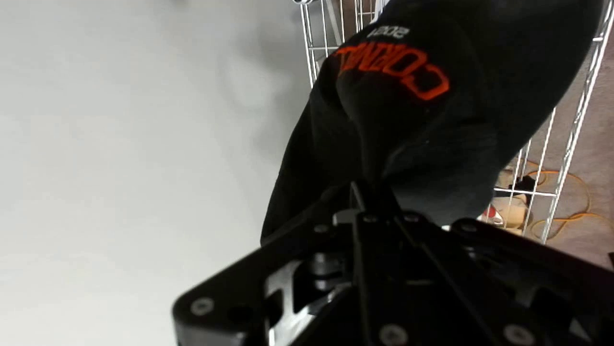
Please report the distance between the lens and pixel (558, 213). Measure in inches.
63.9 inches
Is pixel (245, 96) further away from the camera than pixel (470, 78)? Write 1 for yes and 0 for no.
1
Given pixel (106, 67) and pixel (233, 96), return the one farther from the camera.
pixel (233, 96)
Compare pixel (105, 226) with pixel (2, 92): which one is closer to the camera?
pixel (2, 92)
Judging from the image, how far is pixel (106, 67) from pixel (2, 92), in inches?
6.2 inches
